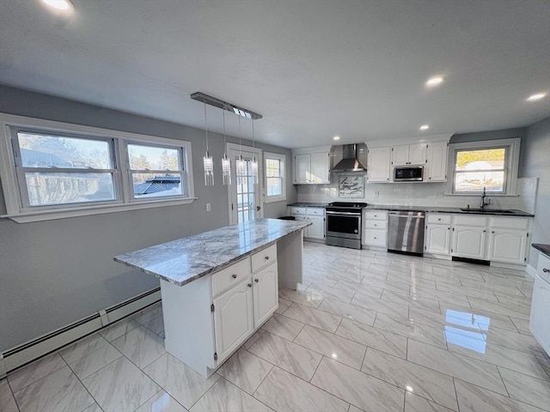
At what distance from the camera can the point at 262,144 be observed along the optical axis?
4711mm

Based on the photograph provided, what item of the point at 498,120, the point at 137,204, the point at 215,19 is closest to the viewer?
the point at 215,19

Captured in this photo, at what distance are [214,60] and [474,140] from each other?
479 cm

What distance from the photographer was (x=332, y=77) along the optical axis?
1.76 metres

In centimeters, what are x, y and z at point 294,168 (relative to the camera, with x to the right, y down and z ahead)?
(51, -98, 577)

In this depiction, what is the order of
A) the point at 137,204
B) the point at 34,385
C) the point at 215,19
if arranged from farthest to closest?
the point at 137,204 > the point at 34,385 > the point at 215,19

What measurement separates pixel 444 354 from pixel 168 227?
129 inches

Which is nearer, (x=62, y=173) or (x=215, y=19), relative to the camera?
(x=215, y=19)

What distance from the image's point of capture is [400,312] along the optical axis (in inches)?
98.7

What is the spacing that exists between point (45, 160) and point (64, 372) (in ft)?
6.11

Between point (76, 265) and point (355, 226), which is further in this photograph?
point (355, 226)

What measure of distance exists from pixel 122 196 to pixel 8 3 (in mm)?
1842

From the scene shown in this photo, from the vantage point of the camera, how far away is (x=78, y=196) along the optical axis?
2256 mm

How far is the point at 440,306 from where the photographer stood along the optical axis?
2611 millimetres

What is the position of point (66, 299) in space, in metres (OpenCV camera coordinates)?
(-2.02, 0.90, 2.12)

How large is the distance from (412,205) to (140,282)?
508cm

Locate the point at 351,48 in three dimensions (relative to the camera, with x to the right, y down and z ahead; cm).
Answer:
(48, -99, 138)

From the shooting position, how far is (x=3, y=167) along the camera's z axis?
1783 millimetres

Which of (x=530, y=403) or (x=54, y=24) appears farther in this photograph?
(x=530, y=403)

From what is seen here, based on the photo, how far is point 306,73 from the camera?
1.69m

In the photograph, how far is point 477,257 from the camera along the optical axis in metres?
3.77

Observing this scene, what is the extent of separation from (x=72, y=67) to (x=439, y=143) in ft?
17.0

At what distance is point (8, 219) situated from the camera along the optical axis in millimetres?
1810
